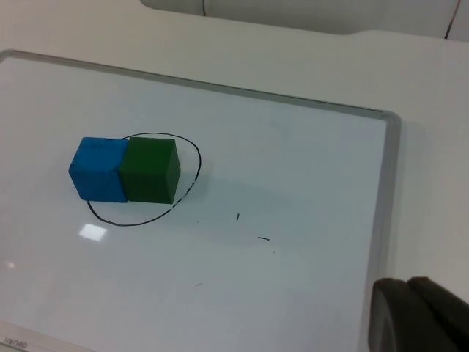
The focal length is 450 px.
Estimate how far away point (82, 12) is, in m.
0.744
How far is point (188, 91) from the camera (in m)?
0.597
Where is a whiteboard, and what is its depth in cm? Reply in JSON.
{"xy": [189, 280], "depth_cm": 41.0}
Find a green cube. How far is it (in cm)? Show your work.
Location: (150, 169)
Edges: (147, 202), (151, 138)
Size in the image = √((151 - 147)² + (202 - 138)²) = 64 px
Actual size ≈ 6.6 cm
Distance from the camera = focal length × actual size / size in the image = 450 × 6.6 / 64 = 46.4 cm
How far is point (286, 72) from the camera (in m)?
0.624
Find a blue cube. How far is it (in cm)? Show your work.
Location: (93, 170)
Edges: (97, 200), (98, 138)
Size in the image = √((98 - 97)² + (200 - 138)²) = 62 px
Actual size ≈ 6.5 cm
Distance from the camera = focal length × actual size / size in the image = 450 × 6.5 / 62 = 47.2 cm
